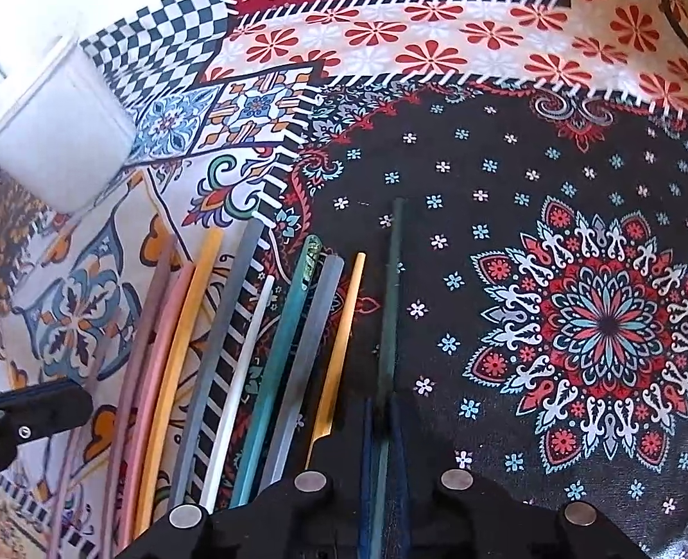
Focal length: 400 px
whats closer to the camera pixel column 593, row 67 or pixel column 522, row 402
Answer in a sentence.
Weighing pixel column 593, row 67 against pixel column 522, row 402 for camera distance, the nearer is pixel column 522, row 402.
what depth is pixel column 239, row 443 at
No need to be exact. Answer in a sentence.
The distance between the lens and pixel column 239, row 443 is 13 centimetres.
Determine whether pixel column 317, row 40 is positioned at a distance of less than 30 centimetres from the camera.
Yes.
